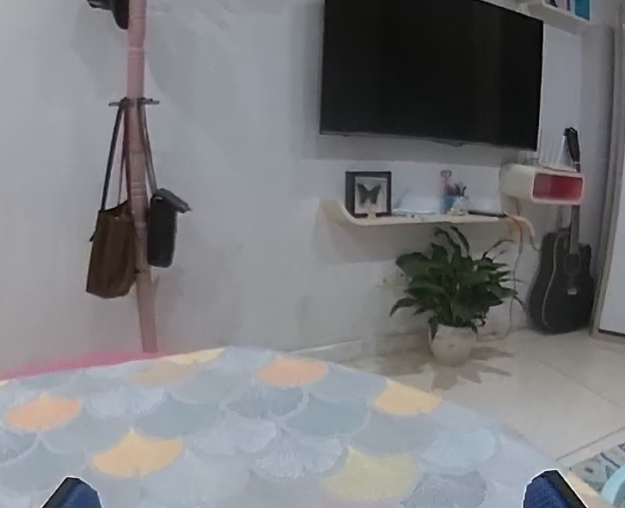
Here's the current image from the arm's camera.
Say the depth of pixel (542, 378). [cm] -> Close to 198.6cm.
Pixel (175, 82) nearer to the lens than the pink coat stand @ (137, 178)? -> No.
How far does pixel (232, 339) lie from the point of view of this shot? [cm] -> Pixel (232, 339) sits about 191.9cm away.
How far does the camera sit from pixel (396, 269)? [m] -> It's roughly 2.132m from the lens.
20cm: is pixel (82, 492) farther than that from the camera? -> No.
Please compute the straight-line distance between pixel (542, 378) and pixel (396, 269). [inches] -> Looks like 29.9in.
